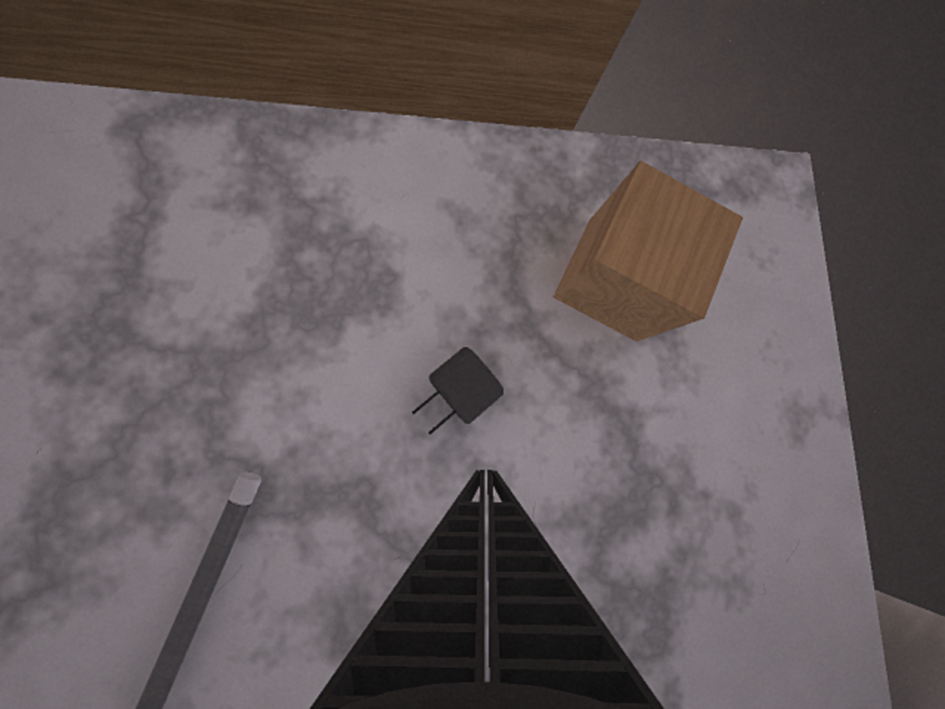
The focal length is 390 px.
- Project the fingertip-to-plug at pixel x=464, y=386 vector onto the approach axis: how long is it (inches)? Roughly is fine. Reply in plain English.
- Looking down the gripper's axis, the fingertips are behind the plug at pixel x=464, y=386 by 2 inches.
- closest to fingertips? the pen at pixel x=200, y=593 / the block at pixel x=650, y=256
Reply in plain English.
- Of the pen at pixel x=200, y=593 and the block at pixel x=650, y=256, the one with less distance to the fingertips is the block.
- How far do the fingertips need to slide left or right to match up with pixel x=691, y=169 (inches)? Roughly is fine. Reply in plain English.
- Measured sideways from the fingers, the position of pixel x=691, y=169 is 5 inches right.
